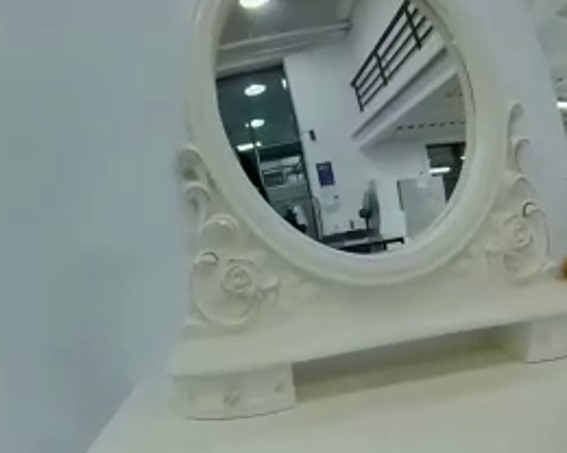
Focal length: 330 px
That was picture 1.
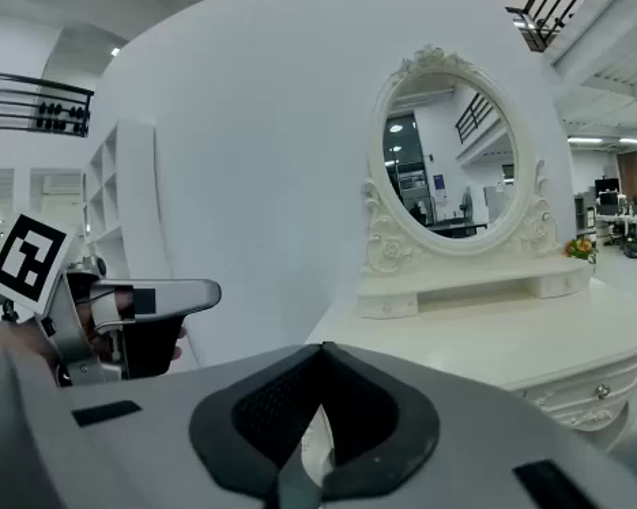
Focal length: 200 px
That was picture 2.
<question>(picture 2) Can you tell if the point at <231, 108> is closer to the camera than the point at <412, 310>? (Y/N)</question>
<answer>N</answer>
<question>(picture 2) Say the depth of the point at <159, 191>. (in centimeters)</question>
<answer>105.3 cm</answer>
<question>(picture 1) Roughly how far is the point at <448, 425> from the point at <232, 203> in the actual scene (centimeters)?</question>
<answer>43.1 cm</answer>
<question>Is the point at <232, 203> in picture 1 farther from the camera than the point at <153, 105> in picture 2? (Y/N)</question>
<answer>N</answer>
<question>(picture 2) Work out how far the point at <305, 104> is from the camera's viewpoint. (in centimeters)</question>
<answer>67.0 cm</answer>
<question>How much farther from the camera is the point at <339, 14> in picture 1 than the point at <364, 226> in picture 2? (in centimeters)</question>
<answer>453.1 cm</answer>
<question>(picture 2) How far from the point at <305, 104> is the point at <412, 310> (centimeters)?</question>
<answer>81.3 cm</answer>
